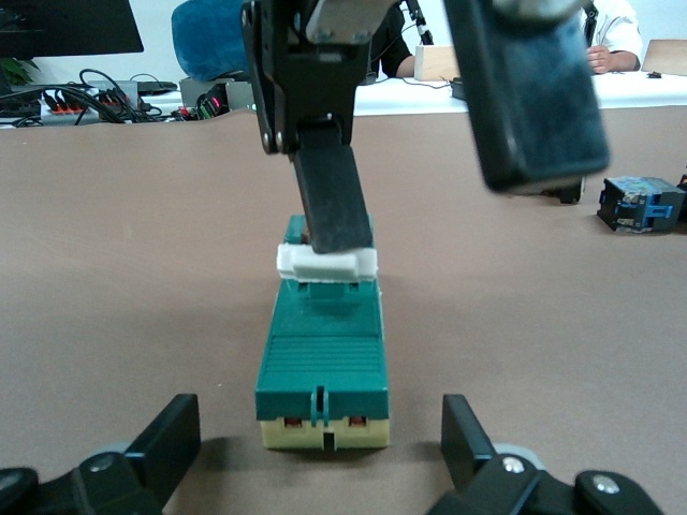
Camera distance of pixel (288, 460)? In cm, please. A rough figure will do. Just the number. 14
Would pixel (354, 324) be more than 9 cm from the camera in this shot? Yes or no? yes
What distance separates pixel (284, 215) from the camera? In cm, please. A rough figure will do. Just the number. 33
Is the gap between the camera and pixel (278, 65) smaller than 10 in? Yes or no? yes
